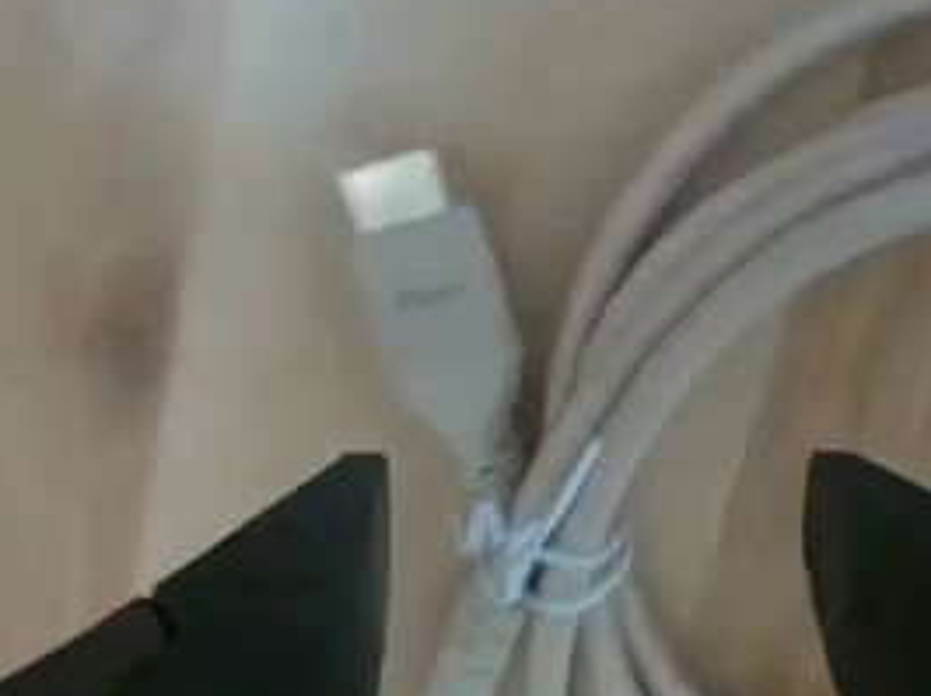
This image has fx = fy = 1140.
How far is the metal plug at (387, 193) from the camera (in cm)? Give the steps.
True size: about 1.4 cm
Endpoints: (348, 206), (442, 176)
Size in the image = sqrt((442 - 348)^2 + (206 - 176)^2) = 99 px
Depth = focal length * true size / size in the image = 1140 * 1.4 / 99 = 16.1 cm
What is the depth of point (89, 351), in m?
0.17
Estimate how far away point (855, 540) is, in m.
0.09
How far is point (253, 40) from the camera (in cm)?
16.1
